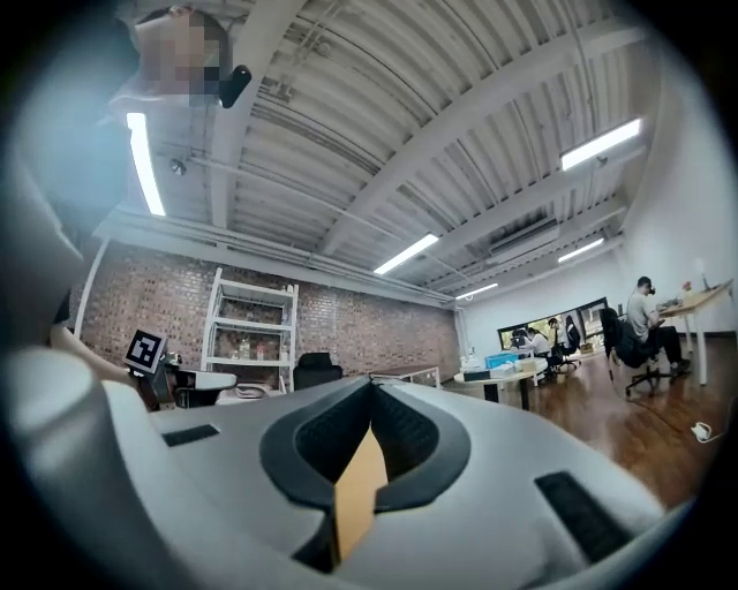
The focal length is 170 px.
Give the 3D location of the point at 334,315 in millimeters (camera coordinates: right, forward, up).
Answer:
(-637, 3046, -417)

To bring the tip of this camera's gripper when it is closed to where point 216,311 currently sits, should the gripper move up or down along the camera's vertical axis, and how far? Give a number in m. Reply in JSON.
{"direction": "down", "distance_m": 0.201}

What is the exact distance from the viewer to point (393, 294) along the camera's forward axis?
4202 mm

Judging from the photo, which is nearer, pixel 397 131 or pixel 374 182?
pixel 397 131

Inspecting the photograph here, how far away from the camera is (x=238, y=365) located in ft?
6.101

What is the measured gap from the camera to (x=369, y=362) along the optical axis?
10.352 ft

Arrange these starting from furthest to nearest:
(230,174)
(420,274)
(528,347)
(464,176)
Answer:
(420,274) > (528,347) > (464,176) > (230,174)

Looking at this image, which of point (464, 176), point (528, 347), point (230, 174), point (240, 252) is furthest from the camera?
point (528, 347)

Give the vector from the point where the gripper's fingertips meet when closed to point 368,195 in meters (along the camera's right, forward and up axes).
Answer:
(-0.019, 1.710, 1.142)

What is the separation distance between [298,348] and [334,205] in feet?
6.983

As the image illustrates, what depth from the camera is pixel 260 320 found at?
2.244 meters

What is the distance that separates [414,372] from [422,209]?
2.563 metres

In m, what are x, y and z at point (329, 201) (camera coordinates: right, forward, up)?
(-0.539, 2.084, 1.181)

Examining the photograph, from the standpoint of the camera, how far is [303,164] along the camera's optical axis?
1.558m

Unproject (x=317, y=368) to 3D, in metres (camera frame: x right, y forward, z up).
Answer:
(-0.513, 1.567, -0.740)

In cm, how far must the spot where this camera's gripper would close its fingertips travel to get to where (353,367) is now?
310.3

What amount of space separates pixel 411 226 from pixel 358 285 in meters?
1.579

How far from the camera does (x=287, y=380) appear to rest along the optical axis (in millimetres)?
2169

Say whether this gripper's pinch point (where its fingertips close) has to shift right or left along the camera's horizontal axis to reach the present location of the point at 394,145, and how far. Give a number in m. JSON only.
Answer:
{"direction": "right", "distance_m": 0.252}

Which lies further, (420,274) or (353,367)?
(420,274)

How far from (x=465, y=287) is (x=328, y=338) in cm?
415.7

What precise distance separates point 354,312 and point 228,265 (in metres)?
2.293

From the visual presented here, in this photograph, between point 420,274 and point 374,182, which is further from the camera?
point 420,274

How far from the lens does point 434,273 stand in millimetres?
4340

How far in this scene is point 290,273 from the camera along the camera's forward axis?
108.25 inches

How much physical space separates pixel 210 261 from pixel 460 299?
5.963 m

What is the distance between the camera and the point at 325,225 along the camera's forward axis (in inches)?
98.75
